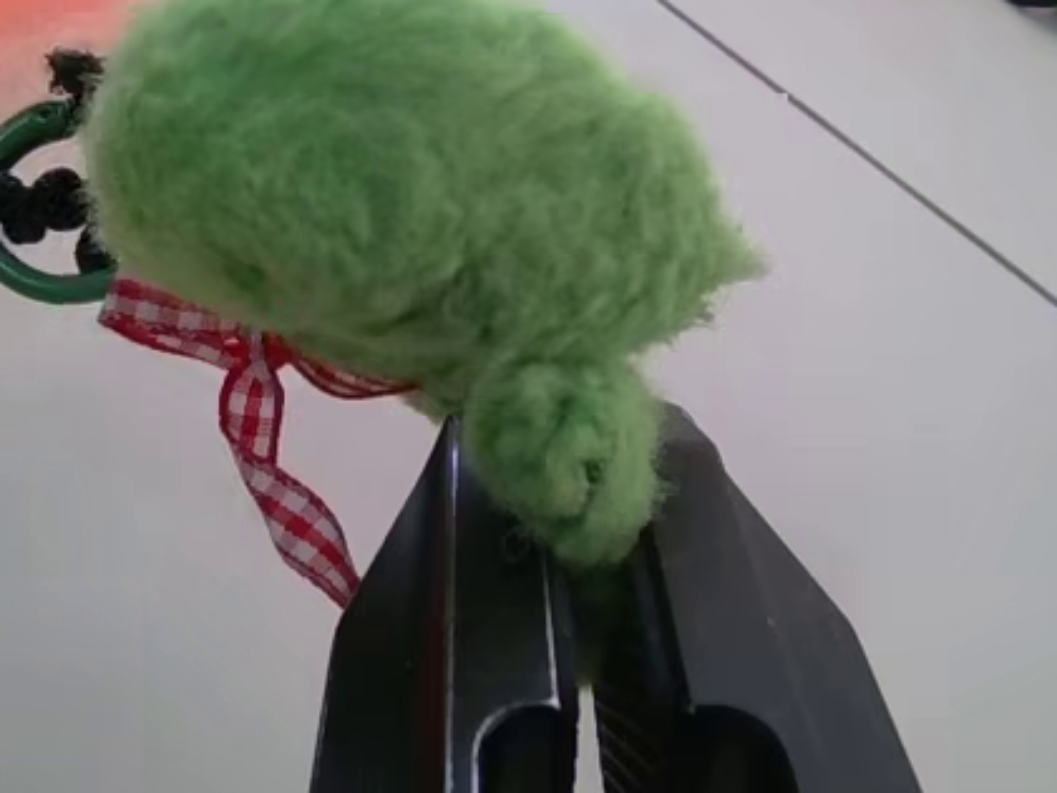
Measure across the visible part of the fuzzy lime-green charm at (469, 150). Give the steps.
Physical size ≈ 3.0 cm
Endpoints: (329, 363), (556, 18)
Size in pixels = √((556 − 329)² + (363 − 18)²) = 413 px
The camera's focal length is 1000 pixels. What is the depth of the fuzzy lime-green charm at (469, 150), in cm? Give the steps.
Distance from the camera = focal length × physical size ÷ size in pixels = 1000 × 3.0 ÷ 413 = 7.3 cm
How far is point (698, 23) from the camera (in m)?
0.247
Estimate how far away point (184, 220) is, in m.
0.066
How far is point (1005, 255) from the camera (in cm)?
21.3
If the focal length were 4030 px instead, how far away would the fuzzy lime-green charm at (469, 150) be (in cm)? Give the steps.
Distance from the camera = focal length × physical size ÷ size in pixels = 4030 × 3.0 ÷ 413 = 29.3 cm
